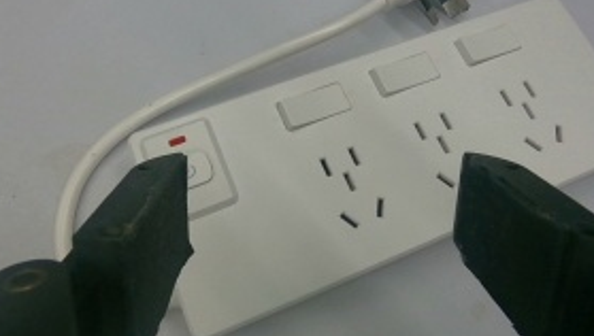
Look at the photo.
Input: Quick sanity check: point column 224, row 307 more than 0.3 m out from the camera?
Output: Nope.
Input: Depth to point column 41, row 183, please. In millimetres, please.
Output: 199 mm.
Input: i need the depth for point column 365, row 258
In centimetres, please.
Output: 17.9 cm.
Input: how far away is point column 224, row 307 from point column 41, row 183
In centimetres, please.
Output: 10.1 cm.
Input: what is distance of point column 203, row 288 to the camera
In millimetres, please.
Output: 170 mm.
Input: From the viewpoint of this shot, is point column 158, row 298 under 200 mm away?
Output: Yep.
